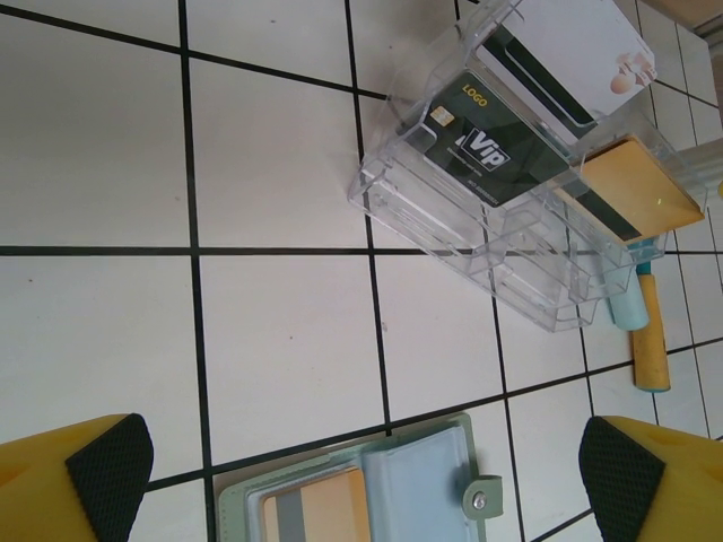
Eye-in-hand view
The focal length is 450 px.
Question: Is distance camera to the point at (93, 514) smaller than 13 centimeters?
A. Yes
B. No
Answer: A

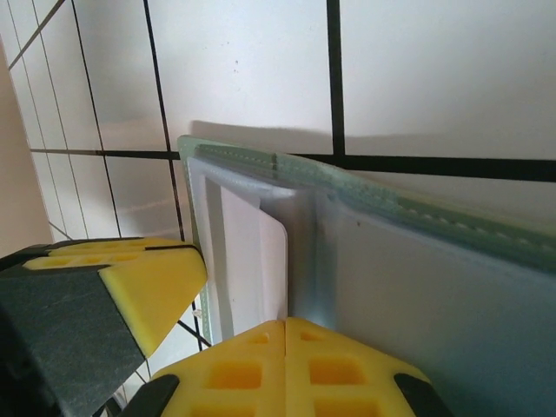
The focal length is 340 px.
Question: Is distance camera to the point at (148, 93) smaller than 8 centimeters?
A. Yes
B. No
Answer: B

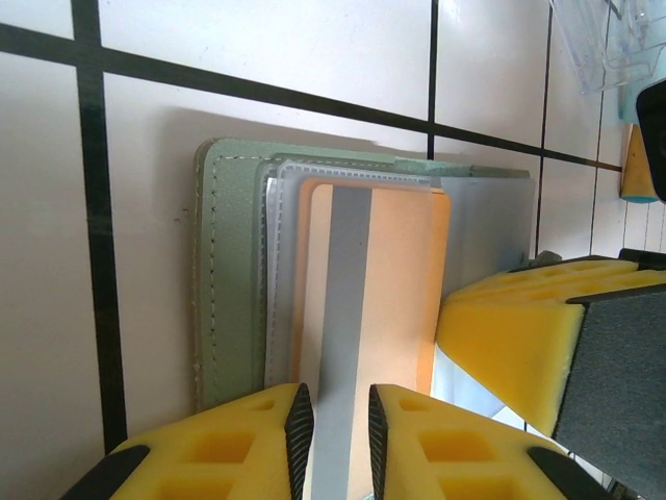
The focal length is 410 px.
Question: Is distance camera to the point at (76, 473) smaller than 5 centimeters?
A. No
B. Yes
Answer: A

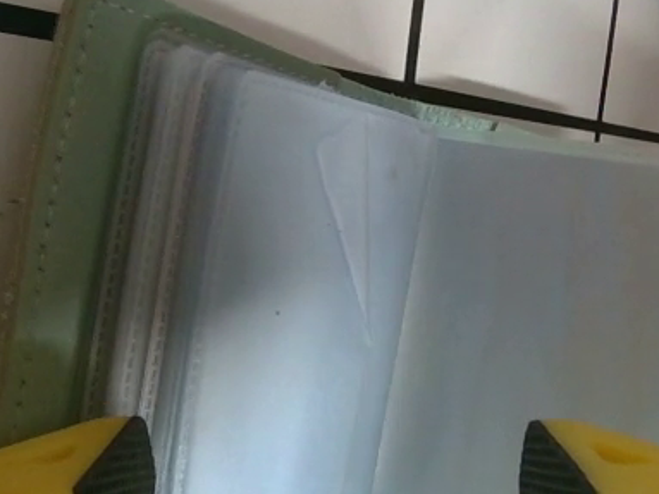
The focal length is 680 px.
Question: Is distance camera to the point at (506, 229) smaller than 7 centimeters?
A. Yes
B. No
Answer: B

